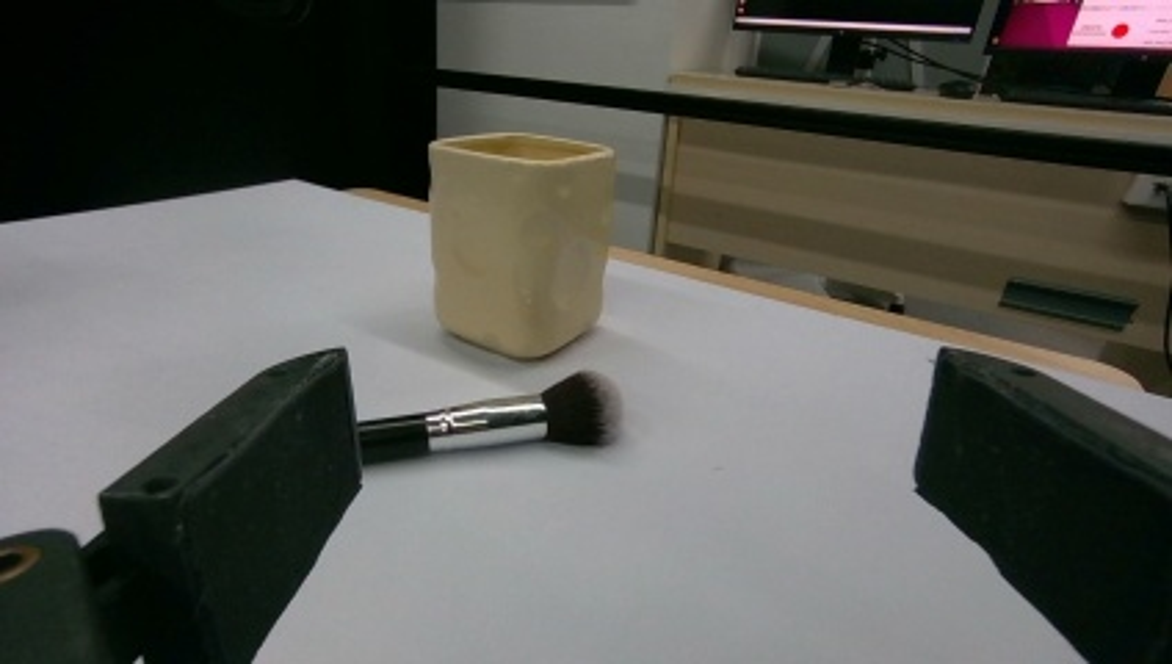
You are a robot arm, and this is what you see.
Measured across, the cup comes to 10 centimetres.
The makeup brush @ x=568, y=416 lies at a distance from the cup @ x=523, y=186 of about 11 centimetres.
